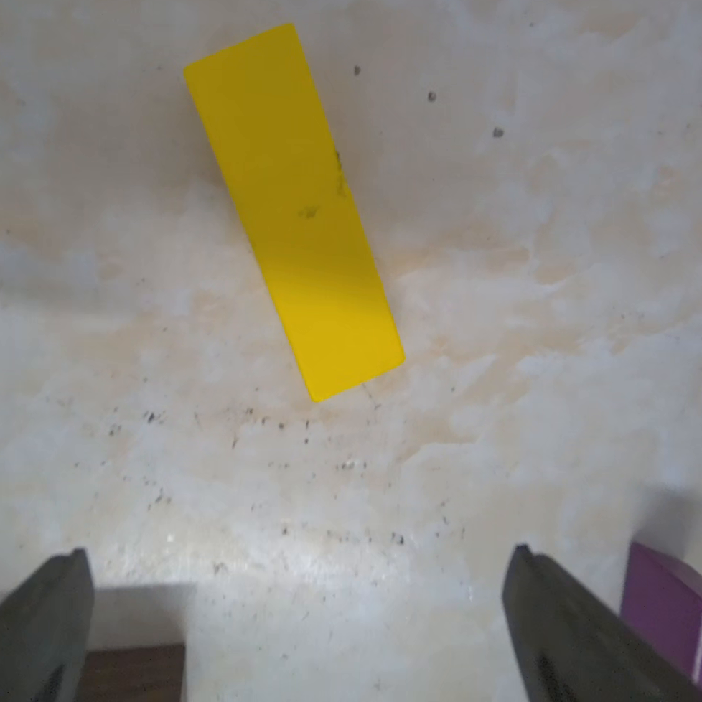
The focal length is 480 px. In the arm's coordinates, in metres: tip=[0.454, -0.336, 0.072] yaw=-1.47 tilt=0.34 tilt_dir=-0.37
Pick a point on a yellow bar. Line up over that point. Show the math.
Yellow bar: at (250, 84)
Going straight down, the gripper lands at: (257, 441)
Gap right in the picture ~ -0.002 m
Gap up in the picture ~ 0.094 m
Picture right, in the arm's axes = (cos(yaw), sin(yaw)) = (cos(-1.47), sin(-1.47)) = (0.101, -0.995)
Picture up, in the arm's axes = (-sin(yaw), cos(yaw)) = (0.995, 0.101)
Move = gap right * picture right + gap up * picture up = -0.002 * (0.101, -0.995) + 0.094 * (0.995, 0.101) = (0.093, 0.011) m
Goal = tip + move = (0.454, -0.336) + (0.093, 0.011) = (0.547, -0.325) m
Distance to move = sqrt(0.093**2 + 0.011**2) = 0.094 m
Already lined up (within 0.02 m)? 0.094 >= 0.02, so no
